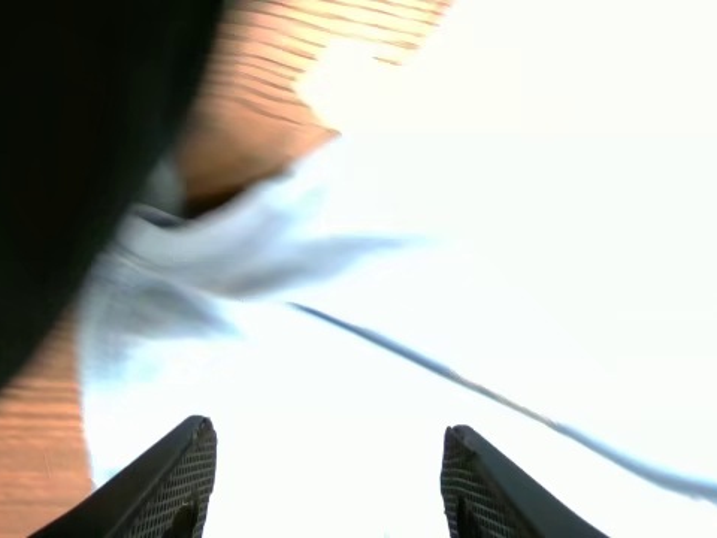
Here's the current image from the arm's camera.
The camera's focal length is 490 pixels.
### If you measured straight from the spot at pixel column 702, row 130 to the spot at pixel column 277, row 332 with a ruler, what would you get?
21.2 centimetres.

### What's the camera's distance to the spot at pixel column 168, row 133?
17.3 centimetres.

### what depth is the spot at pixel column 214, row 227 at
19.2 centimetres.

